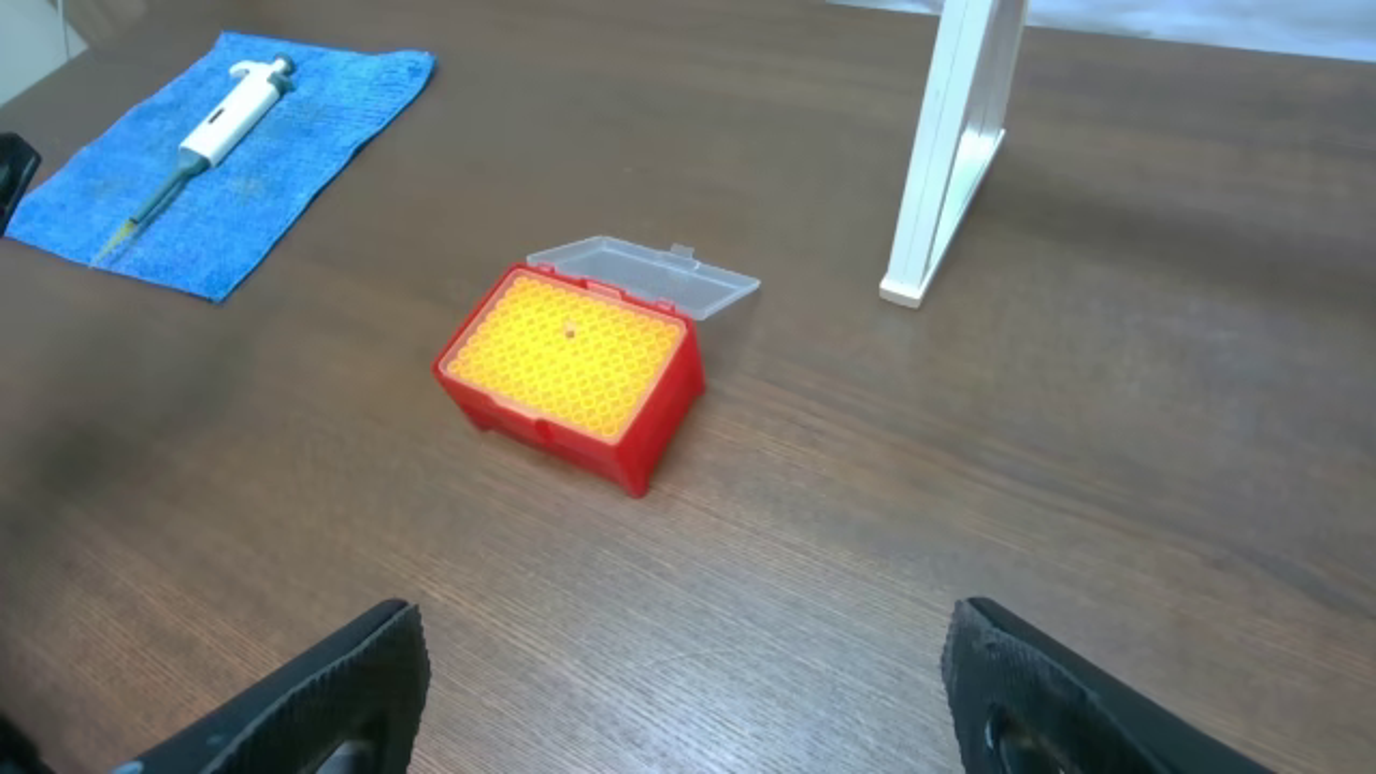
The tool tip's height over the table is 0.245 m.
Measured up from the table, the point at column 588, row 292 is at 0.059 m.
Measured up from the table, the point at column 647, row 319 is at 0.058 m.
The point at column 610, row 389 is 0.057 m above the table.
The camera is 0.344 m above the table.
